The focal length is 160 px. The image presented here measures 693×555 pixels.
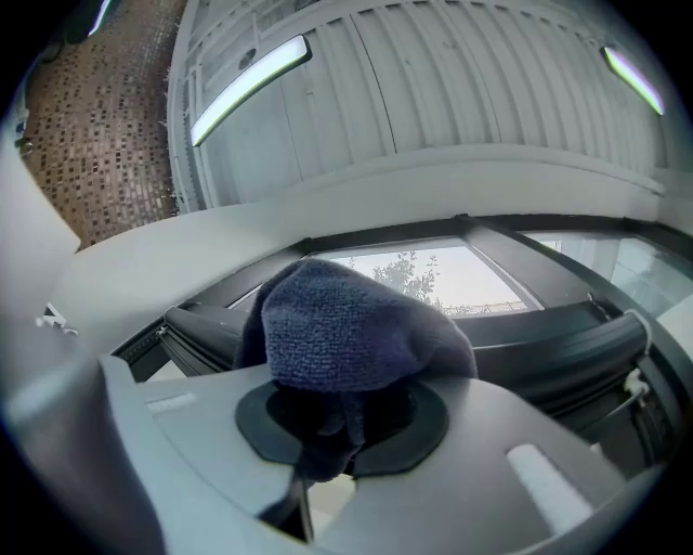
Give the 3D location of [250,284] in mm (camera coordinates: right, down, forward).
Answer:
(-404, 40, 637)

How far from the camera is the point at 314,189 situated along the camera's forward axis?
962mm

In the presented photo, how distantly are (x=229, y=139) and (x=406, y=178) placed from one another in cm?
177.9

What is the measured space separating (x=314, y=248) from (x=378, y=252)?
0.416 m

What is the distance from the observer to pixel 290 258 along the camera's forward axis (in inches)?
35.19

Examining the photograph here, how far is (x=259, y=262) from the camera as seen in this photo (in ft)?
2.273

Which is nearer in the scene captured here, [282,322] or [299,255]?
[282,322]

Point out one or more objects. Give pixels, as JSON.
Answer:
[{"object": "white slatted ceiling", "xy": [466, 76]}, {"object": "long strip light", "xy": [248, 78]}]

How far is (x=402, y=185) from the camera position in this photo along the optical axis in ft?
2.583

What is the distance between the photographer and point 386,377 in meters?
0.062

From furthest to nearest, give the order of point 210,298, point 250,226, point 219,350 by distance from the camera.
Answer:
point 250,226, point 210,298, point 219,350

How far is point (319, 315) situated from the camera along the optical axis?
0.221ft

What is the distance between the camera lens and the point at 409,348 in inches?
2.78

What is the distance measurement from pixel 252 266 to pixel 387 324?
72.6 cm

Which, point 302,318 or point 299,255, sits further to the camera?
point 299,255

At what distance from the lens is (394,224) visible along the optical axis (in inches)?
34.73

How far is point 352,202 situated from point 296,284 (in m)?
0.936

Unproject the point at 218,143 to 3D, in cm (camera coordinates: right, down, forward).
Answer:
(-138.0, -141.7, 120.8)
